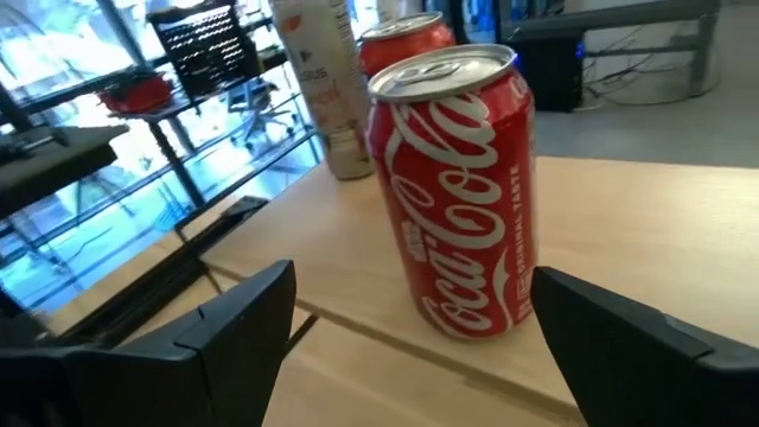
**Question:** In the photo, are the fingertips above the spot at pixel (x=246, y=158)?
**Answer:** nope

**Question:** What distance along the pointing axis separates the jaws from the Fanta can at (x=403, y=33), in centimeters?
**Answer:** 15.7 centimeters

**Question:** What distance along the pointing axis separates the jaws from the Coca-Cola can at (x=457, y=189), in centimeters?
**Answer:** 3.6 centimeters

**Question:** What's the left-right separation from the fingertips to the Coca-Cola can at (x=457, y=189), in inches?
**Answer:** right 0.5 inches

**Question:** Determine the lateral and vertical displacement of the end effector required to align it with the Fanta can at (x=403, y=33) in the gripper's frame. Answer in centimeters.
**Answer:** left 0.2 centimeters, up 7.6 centimeters

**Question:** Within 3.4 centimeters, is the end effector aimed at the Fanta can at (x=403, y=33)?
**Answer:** nope

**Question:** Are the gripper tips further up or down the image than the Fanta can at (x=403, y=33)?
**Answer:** down

